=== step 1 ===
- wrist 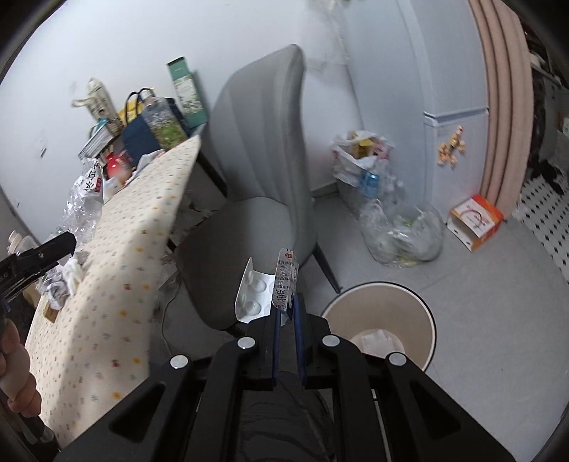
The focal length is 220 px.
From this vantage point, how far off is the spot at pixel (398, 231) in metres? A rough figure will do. It's roughly 0.76 metres from the lens.
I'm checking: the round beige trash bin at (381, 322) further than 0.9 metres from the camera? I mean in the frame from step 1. no
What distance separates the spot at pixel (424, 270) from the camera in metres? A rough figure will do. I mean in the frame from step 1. Around 0.80 metres.
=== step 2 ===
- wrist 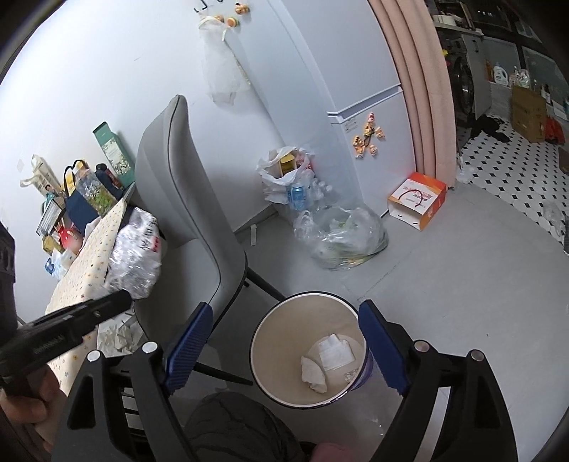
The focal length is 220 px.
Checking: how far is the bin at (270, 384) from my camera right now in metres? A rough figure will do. I'd say 0.39 metres.
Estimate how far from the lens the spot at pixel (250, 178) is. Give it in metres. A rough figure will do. It's roughly 1.19 metres from the lens.
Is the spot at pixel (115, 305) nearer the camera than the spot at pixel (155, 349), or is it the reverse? The spot at pixel (155, 349) is closest.
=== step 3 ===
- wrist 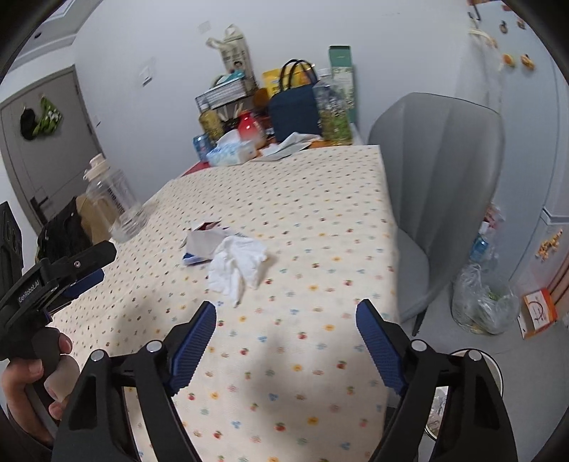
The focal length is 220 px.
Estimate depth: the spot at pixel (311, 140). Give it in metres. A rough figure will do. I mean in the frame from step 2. It's about 0.88 metres away.
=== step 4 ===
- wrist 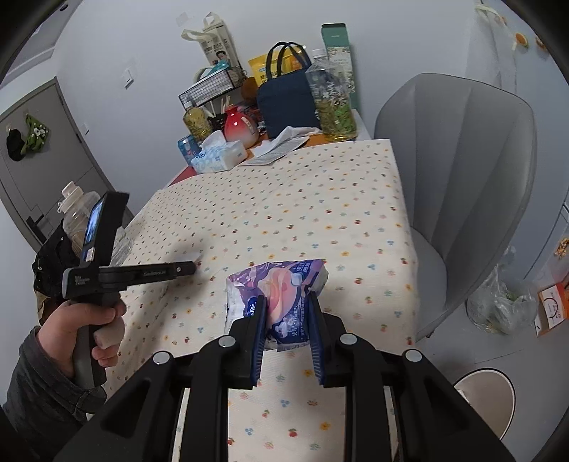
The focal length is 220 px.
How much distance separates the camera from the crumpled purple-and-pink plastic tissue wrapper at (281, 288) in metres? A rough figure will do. Roughly 0.12 metres from the viewpoint.
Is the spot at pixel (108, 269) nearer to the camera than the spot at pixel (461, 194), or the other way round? It's the spot at pixel (108, 269).
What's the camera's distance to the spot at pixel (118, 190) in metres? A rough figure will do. The depth is 1.39 metres.
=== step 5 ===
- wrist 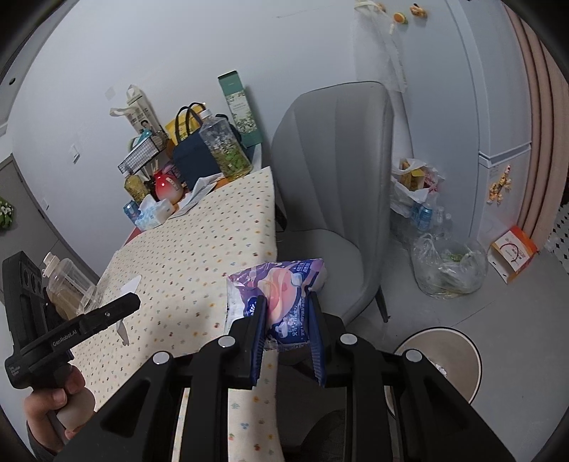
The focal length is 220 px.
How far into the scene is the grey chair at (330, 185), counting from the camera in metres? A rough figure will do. Maybe 0.63 metres.
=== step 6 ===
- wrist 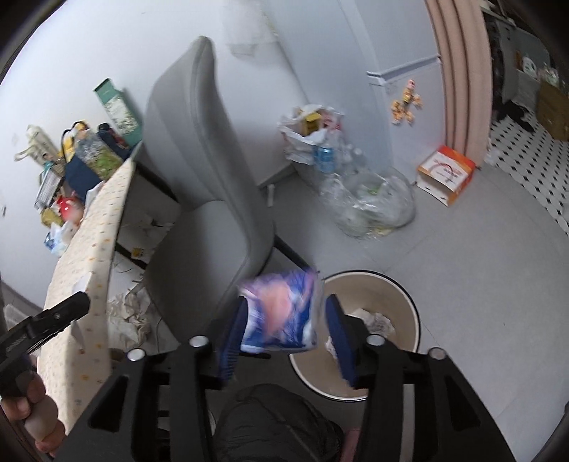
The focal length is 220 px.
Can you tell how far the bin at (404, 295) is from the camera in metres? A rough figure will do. I'd estimate 0.32 metres.
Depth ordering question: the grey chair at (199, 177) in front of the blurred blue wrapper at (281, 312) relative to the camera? no
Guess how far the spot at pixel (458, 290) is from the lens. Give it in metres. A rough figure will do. Maybe 0.59 metres.
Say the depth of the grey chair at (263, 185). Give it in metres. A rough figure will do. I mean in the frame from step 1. About 0.72 metres.
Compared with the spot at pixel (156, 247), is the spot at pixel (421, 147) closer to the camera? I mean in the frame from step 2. no
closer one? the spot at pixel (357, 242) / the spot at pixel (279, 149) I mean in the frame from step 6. Should be the spot at pixel (357, 242).
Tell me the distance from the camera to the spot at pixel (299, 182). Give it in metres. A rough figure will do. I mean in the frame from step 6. 1.21 metres.
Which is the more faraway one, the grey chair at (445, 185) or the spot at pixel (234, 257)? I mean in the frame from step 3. The grey chair at (445, 185), it's more distant.
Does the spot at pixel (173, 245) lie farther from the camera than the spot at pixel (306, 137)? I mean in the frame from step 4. no
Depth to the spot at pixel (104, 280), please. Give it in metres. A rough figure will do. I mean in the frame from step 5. The spot at pixel (104, 280) sits about 0.56 metres away.
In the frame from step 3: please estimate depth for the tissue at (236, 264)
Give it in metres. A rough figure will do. Close to 0.24 metres.
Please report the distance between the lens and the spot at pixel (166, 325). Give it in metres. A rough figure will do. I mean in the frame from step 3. The depth is 0.23 metres.
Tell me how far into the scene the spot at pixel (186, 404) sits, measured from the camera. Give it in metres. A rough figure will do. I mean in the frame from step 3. 0.15 metres from the camera.
